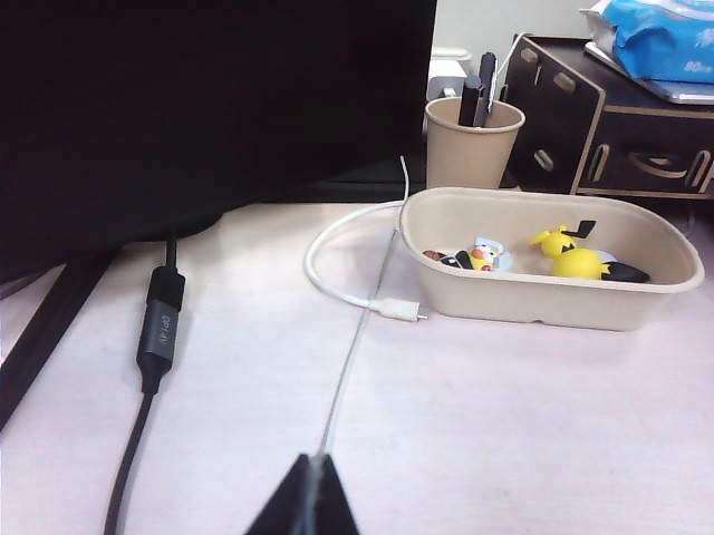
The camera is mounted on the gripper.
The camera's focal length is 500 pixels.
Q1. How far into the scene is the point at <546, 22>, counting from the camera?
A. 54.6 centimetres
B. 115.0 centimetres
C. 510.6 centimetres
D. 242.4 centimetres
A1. A. 54.6 centimetres

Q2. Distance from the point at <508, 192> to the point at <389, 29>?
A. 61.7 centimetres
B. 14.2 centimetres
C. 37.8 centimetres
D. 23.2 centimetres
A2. B. 14.2 centimetres

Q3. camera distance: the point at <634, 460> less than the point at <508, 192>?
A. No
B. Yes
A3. B. Yes

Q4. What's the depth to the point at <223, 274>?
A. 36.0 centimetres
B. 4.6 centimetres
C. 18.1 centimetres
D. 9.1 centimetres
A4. A. 36.0 centimetres

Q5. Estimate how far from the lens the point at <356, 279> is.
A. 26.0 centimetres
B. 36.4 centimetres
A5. B. 36.4 centimetres

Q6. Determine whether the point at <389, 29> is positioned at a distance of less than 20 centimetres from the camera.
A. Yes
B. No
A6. B. No

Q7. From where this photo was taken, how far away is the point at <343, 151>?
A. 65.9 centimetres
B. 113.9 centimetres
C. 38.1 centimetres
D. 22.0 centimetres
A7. C. 38.1 centimetres

